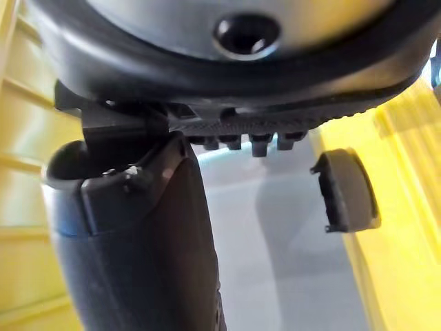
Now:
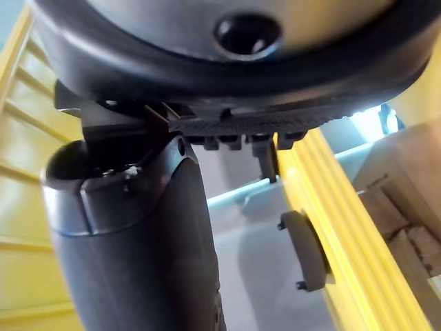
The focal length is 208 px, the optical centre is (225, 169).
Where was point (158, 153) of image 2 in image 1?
on the gripper
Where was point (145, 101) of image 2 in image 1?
on the gripper
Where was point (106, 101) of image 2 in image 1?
on the gripper
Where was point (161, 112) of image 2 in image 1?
on the gripper
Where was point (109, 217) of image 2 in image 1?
on the gripper
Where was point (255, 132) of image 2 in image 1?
on the gripper
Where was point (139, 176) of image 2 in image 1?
on the gripper
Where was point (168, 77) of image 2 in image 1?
on the gripper
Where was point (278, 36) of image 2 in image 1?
on the gripper
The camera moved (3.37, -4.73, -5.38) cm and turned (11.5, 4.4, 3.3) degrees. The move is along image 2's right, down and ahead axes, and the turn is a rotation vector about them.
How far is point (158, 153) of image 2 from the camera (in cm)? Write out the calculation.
Match in image 1: it moves with the camera, so can't triangulate
Depth: about 5.5 cm
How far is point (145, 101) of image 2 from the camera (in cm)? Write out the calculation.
Match in image 1: it moves with the camera, so can't triangulate
Depth: about 6.1 cm
